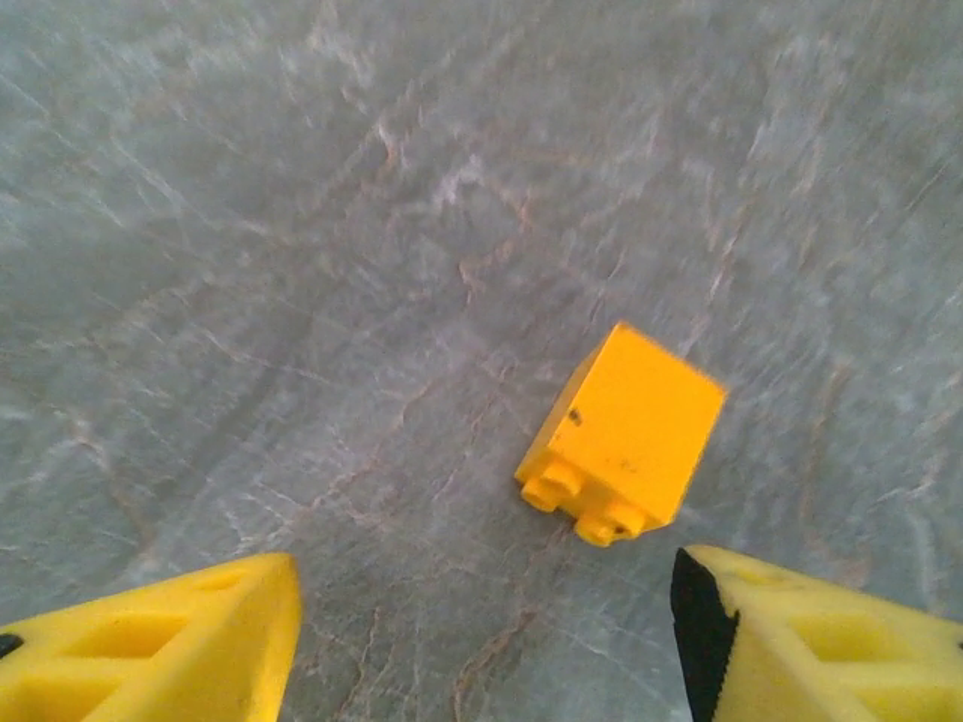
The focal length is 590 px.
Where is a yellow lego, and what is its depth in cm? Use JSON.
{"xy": [613, 455], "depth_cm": 13.2}
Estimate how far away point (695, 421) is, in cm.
13.9
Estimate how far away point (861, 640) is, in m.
0.069
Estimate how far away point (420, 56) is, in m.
0.211
